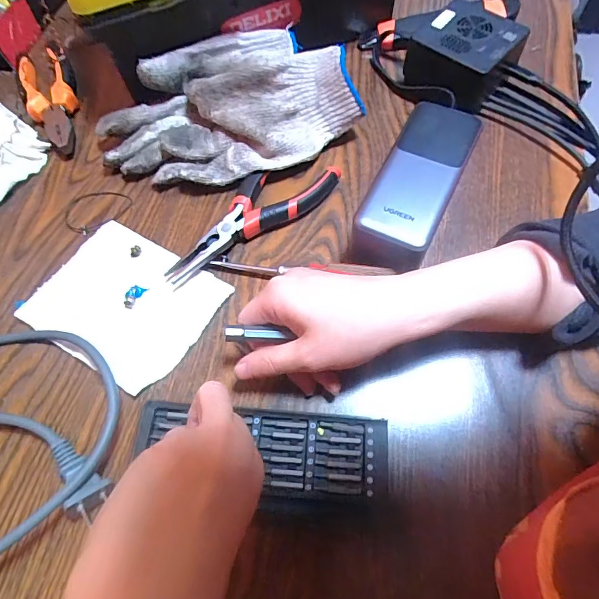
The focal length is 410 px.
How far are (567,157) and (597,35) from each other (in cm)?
160.0

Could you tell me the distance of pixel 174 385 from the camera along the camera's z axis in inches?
11.06

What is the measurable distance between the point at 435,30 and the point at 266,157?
0.187 meters

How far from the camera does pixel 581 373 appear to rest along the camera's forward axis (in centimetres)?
27.4

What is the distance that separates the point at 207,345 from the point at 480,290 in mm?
184

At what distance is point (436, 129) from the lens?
30.6 centimetres

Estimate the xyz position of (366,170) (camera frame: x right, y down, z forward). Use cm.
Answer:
(5.8, -11.2, 35.9)

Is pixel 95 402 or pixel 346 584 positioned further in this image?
pixel 95 402

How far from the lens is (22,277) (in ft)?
1.057

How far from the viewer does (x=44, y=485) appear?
0.838ft

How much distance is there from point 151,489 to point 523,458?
0.216m

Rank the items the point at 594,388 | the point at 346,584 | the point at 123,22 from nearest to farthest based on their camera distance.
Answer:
the point at 346,584 → the point at 594,388 → the point at 123,22

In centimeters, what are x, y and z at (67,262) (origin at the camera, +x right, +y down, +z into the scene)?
(-18.3, -2.9, 32.3)

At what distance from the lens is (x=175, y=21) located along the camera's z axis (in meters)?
0.328

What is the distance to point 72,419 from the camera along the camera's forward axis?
0.274 meters

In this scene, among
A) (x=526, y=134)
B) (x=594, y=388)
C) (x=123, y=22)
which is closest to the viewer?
(x=594, y=388)

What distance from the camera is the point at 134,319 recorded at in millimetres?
303

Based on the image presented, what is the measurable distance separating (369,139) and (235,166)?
0.127 m

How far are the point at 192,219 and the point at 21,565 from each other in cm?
25.7

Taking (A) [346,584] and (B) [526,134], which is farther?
(B) [526,134]

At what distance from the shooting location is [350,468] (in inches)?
9.55

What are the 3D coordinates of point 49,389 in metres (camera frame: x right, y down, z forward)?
(-0.173, 0.063, 0.285)

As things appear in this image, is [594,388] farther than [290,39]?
No
